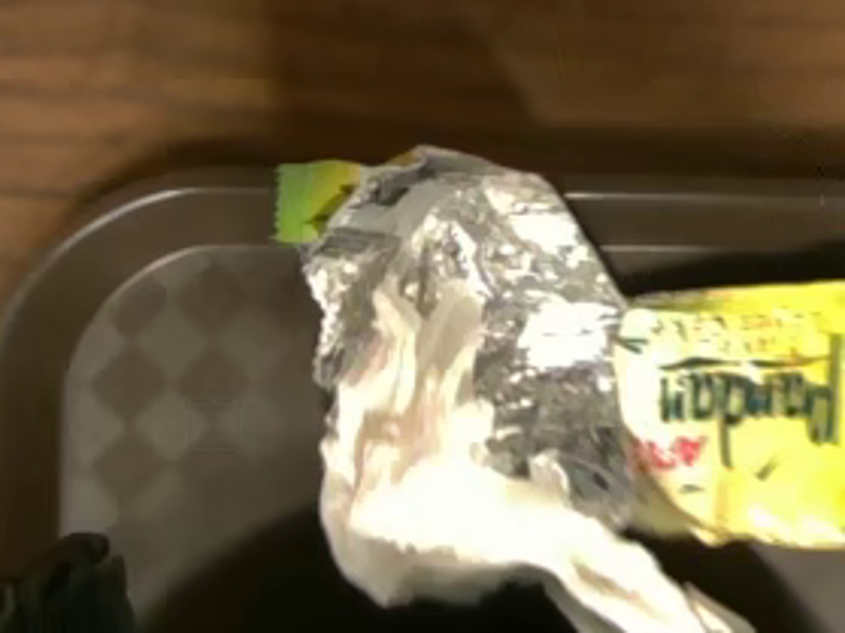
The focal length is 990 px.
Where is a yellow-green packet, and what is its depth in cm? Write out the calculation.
Position in the image: (779, 413)
Opposite edges: (771, 285), (779, 542)
Size in the image = √((779 - 771)² + (542 - 285)²) = 257 px
Real size ≈ 5.5 cm
Depth = focal length · real size / size in the image = 990 · 5.5 / 257 = 21.2 cm
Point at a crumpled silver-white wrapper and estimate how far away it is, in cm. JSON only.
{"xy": [464, 374], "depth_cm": 18.0}
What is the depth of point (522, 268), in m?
0.188
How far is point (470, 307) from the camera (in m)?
0.182
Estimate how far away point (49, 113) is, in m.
0.212
